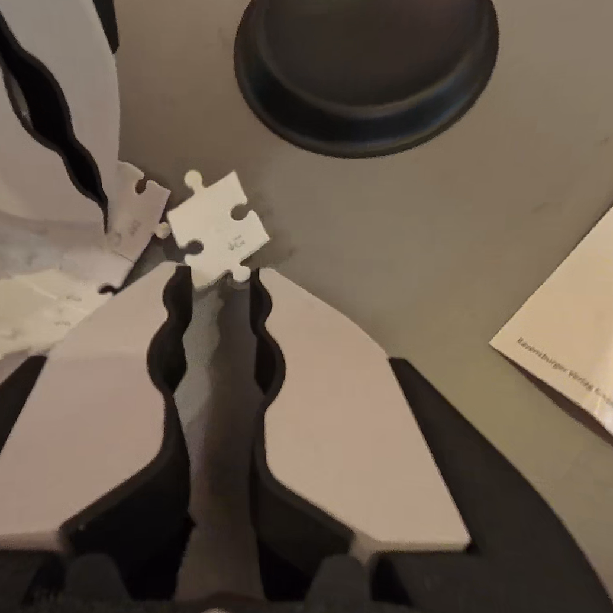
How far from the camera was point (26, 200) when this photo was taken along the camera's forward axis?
113 mm

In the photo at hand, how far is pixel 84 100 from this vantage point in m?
0.12

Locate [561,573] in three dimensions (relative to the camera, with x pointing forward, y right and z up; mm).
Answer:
(66, 31, -33)

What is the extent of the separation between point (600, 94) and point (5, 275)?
20.5 centimetres

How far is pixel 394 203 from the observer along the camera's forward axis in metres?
0.17

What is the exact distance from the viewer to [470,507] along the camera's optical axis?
0.07 meters

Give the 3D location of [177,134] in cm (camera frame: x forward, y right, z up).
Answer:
(17.3, -5.0, 6.4)

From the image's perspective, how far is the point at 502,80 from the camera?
0.18 m

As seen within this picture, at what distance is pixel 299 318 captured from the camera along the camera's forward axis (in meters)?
0.11

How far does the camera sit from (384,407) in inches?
3.39

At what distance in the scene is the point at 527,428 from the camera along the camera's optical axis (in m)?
0.15

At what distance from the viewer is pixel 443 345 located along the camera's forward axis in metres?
0.16

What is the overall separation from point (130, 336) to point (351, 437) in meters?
0.05

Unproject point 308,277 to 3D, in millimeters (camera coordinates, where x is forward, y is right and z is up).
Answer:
(162, -2, 10)
